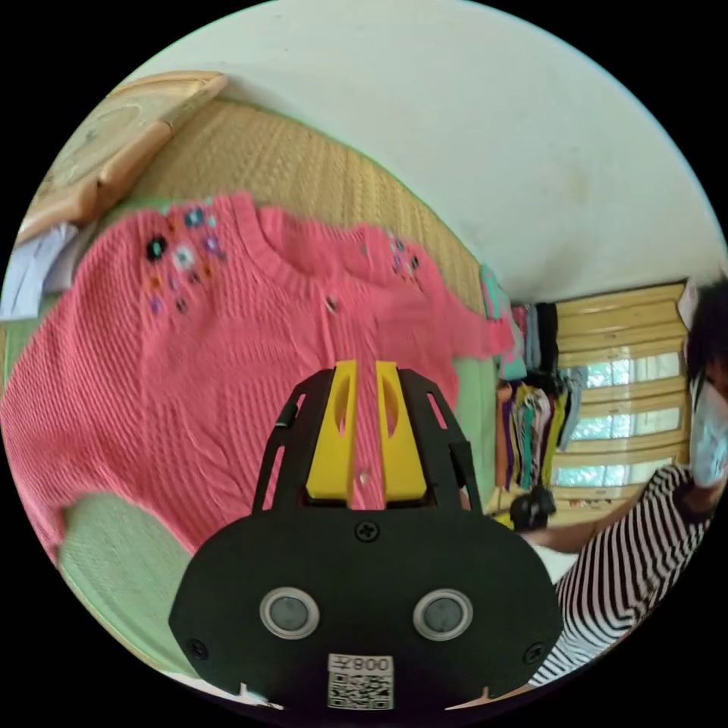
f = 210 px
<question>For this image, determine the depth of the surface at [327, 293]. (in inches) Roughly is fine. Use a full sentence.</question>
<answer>From the viewpoint of this photo, the surface at [327, 293] is 10 in away.</answer>
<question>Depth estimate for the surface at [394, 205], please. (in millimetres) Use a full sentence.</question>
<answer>The range from the camera to the surface at [394, 205] is 379 mm.</answer>
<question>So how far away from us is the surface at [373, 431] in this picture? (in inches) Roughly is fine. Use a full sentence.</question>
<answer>From the lens, the surface at [373, 431] is about 11 in away.</answer>
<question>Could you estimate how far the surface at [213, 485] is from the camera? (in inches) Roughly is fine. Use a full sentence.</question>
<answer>The z-distance from the camera to the surface at [213, 485] is 6 in.</answer>
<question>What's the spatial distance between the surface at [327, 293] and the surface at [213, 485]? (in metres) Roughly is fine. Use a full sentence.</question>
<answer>The distance from the surface at [327, 293] to the surface at [213, 485] is 0.24 m.</answer>
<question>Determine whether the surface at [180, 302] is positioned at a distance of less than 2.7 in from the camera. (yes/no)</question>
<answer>No</answer>
